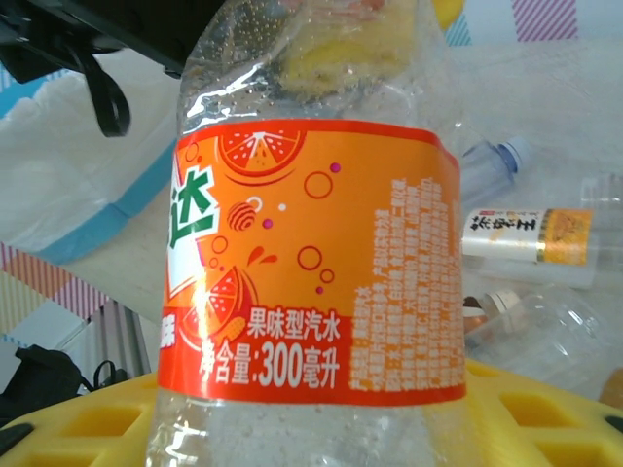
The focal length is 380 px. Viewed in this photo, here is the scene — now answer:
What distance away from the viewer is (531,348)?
0.907ft

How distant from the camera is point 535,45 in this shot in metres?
0.536

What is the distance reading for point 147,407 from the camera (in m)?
0.067

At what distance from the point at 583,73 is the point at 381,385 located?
0.548 metres

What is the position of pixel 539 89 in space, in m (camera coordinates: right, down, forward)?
(0.288, -0.180, 0.468)

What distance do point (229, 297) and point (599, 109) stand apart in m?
0.488

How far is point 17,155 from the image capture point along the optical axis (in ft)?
0.959

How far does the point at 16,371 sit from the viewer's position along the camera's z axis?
0.347 m

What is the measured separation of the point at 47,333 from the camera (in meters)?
0.661

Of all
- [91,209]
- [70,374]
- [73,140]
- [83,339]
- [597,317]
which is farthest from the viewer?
[83,339]

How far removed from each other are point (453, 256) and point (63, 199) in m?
0.360

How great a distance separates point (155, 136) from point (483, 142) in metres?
0.319

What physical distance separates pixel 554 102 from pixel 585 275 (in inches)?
10.84

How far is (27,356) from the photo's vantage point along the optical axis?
362mm

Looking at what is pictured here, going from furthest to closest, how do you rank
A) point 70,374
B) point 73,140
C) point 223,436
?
point 70,374
point 73,140
point 223,436

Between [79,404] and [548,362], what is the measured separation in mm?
293

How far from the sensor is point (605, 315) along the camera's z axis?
26.6 cm

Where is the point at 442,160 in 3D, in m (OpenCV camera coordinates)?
(0.022, -0.012, 0.061)

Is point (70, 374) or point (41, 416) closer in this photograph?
point (41, 416)

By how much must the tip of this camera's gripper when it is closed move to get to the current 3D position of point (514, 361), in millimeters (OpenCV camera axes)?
(150, 58, 184)

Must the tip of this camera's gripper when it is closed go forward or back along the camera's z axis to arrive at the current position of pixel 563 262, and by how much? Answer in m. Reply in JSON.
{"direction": "forward", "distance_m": 0.169}

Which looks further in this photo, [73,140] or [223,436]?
[73,140]

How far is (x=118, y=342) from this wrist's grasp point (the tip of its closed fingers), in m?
0.580

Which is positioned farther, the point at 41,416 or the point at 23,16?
the point at 23,16

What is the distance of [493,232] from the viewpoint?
29.4cm

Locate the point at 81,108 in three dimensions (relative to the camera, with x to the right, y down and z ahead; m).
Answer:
(-0.181, -0.101, 0.304)

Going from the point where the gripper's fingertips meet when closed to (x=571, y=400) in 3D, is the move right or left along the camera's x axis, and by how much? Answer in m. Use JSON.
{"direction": "right", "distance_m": 0.046}
